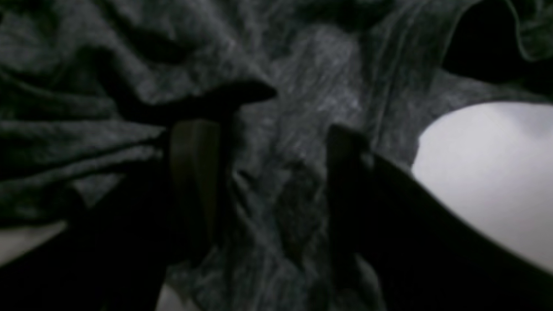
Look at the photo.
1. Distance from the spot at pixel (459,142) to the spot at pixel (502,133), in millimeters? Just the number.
23
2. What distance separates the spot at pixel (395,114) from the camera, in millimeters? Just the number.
104
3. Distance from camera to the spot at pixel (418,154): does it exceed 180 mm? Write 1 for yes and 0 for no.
0
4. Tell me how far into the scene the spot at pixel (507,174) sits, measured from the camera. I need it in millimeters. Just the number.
124
